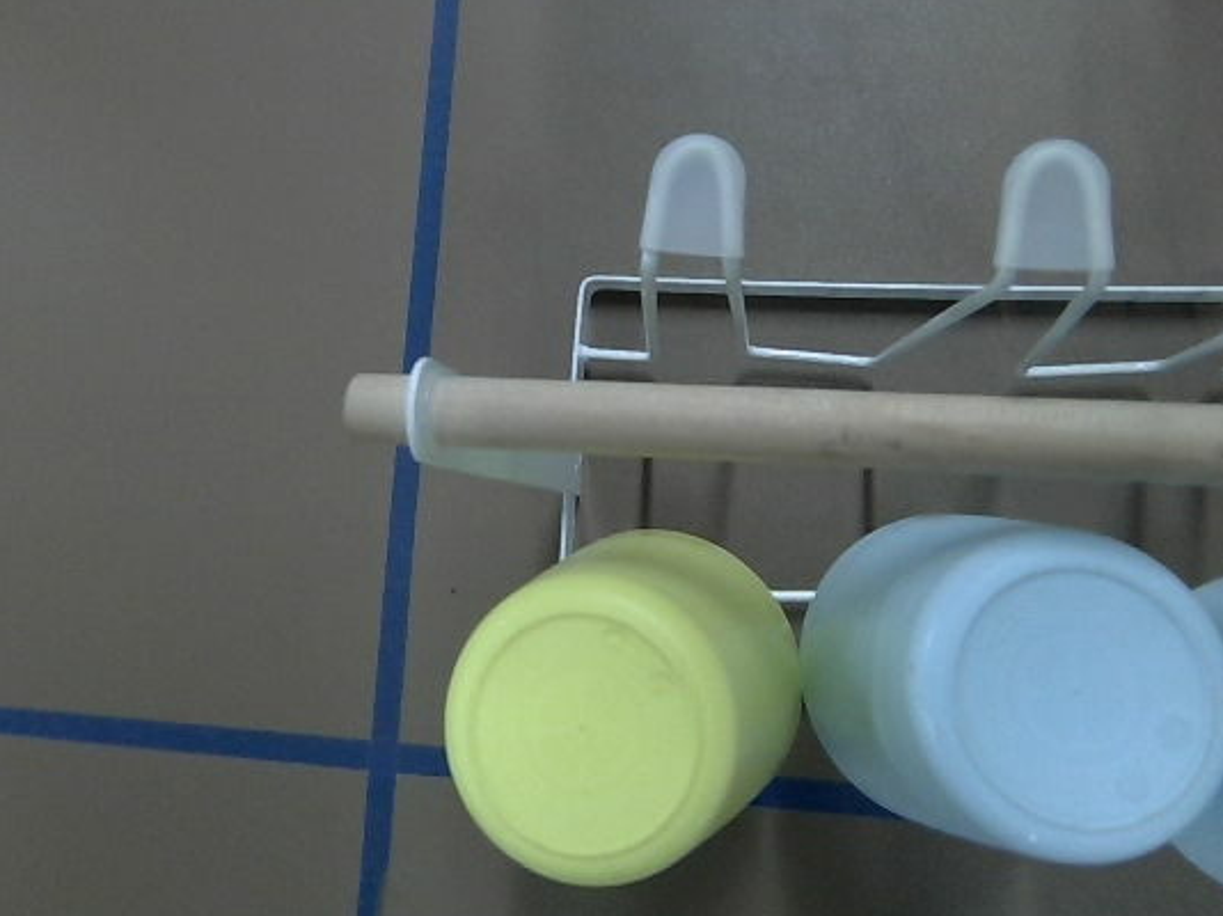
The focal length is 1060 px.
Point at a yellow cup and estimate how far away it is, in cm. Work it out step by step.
Location: (621, 736)
Endpoints: (536, 577), (708, 836)
Size in the image = sqrt((708 - 536)**2 + (836 - 577)**2) = 311 px
Real size ~ 5.7 cm
Depth = focal length * real size / size in the image = 1060 * 5.7 / 311 = 19.4 cm
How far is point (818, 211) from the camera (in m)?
0.367
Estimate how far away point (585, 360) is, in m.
0.371
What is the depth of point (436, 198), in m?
0.395
